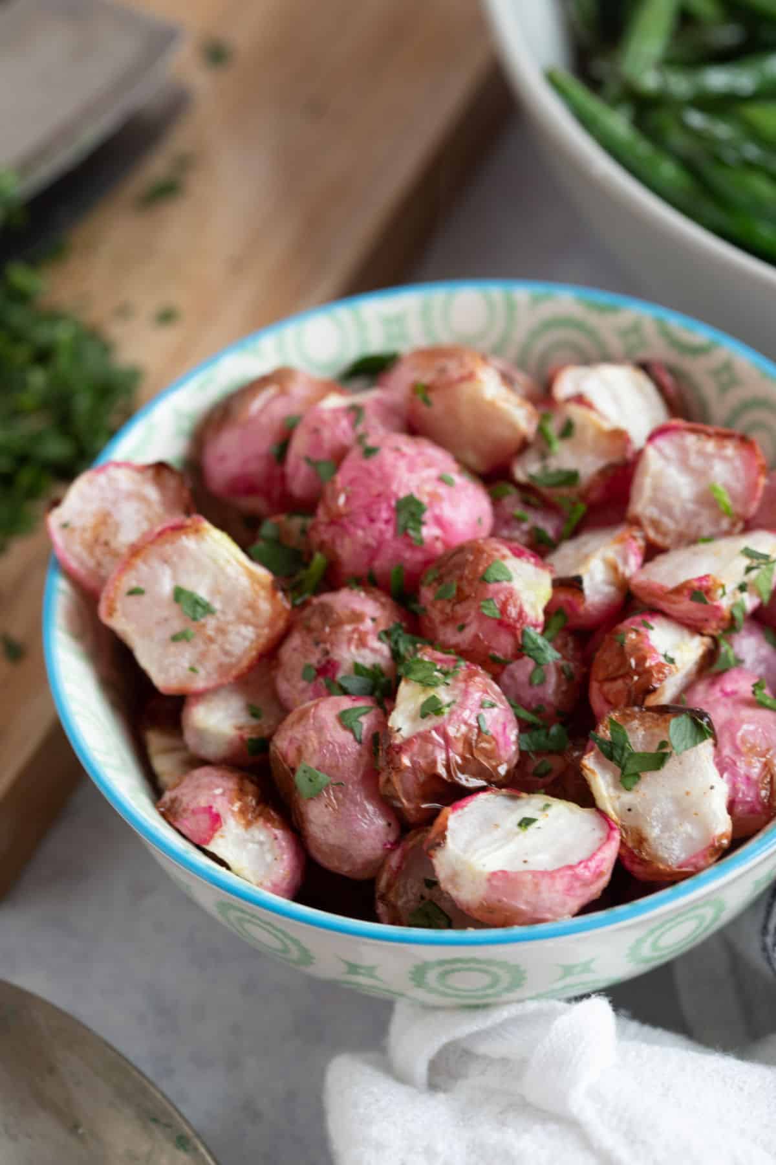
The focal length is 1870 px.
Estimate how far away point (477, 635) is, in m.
0.34
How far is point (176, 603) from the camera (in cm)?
35.1
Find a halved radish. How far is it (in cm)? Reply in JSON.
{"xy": [521, 856], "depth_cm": 30.9}
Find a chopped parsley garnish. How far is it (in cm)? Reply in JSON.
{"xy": [627, 755], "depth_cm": 32.1}
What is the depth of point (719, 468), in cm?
36.1
